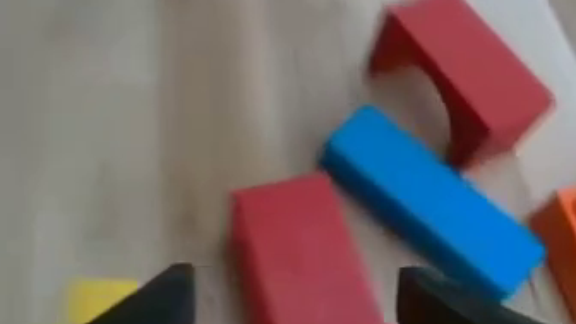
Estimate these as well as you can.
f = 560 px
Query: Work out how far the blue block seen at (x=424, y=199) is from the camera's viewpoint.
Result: 0.180 meters.
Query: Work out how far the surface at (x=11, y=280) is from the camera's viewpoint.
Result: 0.163 meters.
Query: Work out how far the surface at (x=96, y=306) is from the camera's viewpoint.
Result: 0.135 meters.
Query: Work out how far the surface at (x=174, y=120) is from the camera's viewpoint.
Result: 0.201 meters.
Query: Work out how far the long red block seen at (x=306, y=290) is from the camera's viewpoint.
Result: 0.144 meters.
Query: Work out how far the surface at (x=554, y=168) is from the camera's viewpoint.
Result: 0.211 meters.
